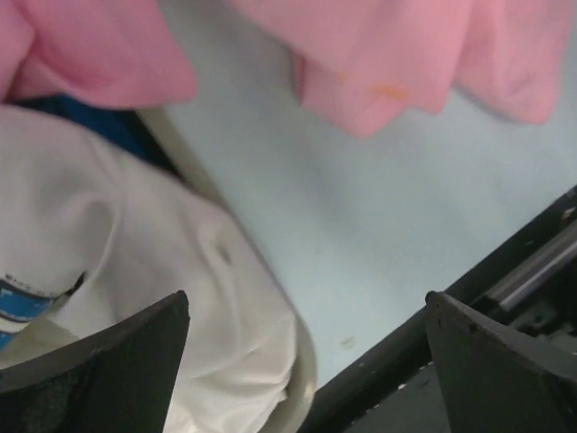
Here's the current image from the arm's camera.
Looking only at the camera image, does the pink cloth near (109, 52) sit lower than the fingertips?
No
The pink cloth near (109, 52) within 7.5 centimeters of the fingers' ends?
No
